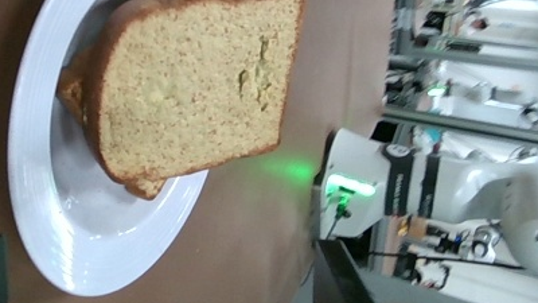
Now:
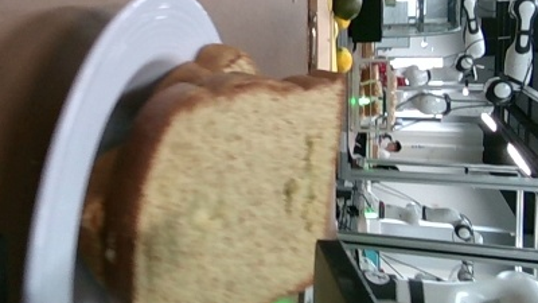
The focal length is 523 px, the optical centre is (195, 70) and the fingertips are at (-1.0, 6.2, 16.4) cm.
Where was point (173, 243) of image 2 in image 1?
[132, 114]
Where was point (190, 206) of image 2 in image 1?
[146, 89]
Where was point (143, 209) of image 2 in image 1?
[104, 90]
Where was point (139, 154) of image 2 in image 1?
[102, 50]
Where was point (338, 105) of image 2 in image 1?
[296, 10]
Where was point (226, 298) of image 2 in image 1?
[181, 154]
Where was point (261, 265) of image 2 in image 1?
[214, 134]
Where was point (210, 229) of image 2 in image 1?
[164, 106]
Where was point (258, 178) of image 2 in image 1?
[210, 69]
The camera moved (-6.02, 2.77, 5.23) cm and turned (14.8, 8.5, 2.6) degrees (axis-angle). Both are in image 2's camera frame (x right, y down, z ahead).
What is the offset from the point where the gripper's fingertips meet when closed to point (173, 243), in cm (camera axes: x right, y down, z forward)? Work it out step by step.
In image 1: (132, 114)
Lens distortion: small
Without the rotation = (132, 114) rotated by (-14.8, -8.5, -2.6) degrees = (50, 265)
Parallax in x = 50 - 173 = -123 px
Pixels from centre = 50 - 195 = -145 px
Depth = (focal length · move right - pixels from centre · move ahead) / parallax = (523 · (-6.02) - (-145) · 5.23) / (-123) = (-3148.46 - (-758.35)) / (-123) = -2390.11 / (-123) = 19.4 cm
Right of the camera = (x - centre x) · depth / focal length = (173 - 195) · 19.4 / 523 = -0.8 cm
Down from the camera = (y - centre y) · depth / focal length = (243 - 70) · 19.4 / 523 = 6.4 cm
Offset = (right, down, depth) - fingertips = (-0.8, 6.4, 19.4) - (-1.0, 6.2, 16.4) = (0.2, 0.2, 3.0) cm
Would the fingertips close on that exact spot? no
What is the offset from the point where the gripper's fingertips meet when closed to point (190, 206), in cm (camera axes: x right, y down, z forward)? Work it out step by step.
In image 1: (146, 89)
Lens distortion: small
Without the rotation = (146, 89) rotated by (-14.8, -8.5, -2.6) degrees = (66, 236)
Parallax in x = 66 - 190 = -124 px
Pixels from centre = 66 - 195 = -129 px
Depth = (focal length · move right - pixels from centre · move ahead) / parallax = (523 · (-6.02) - (-129) · 5.23) / (-124) = (-3148.46 - (-674.67)) / (-124) = -2473.79 / (-124) = 19.9 cm
Right of the camera = (x - centre x) · depth / focal length = (190 - 195) · 19.9 / 523 = -0.2 cm
Down from the camera = (y - centre y) · depth / focal length = (206 - 70) · 19.9 / 523 = 5.2 cm
Offset = (right, down, depth) - fingertips = (-0.2, 5.2, 19.9) - (-1.0, 6.2, 16.4) = (0.8, -1.0, 3.5) cm
Would the fingertips close on that exact spot? no
